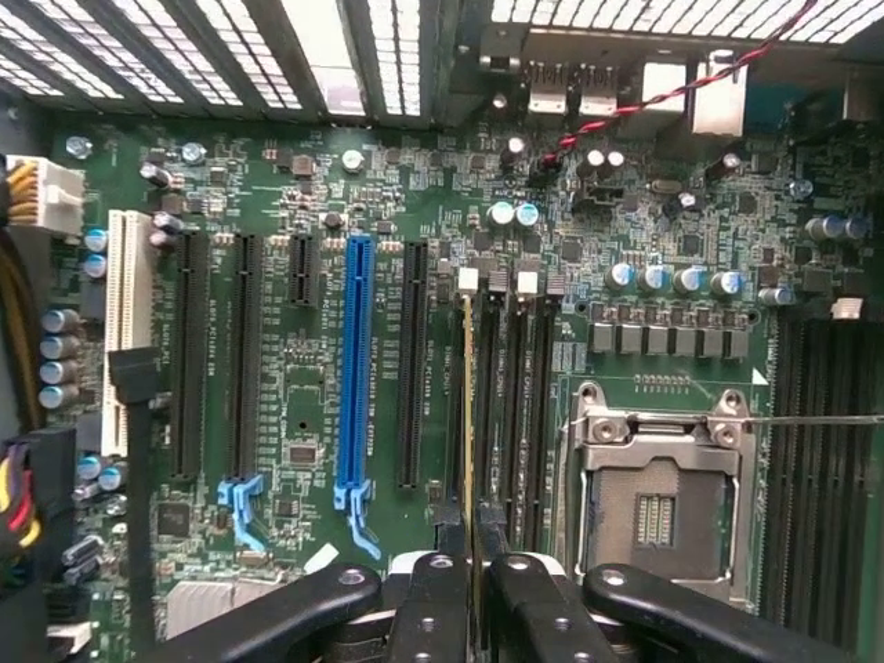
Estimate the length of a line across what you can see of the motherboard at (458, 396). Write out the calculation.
Real span ≈ 26.9 cm
Edge pixels: (55, 388), (774, 403)
Span in the image = √((774 - 55)² + (403 - 388)²) = 719 px
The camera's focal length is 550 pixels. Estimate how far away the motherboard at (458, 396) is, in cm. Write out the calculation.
Depth = focal length × real span / span in the image = 550 × 26.9 / 719 = 20.6 cm
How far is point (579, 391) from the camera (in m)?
0.203
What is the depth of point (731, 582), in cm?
20.7
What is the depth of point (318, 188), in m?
0.202
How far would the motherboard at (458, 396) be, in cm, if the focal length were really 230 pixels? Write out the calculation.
Depth = focal length × real span / span in the image = 230 × 26.9 / 719 = 8.6 cm
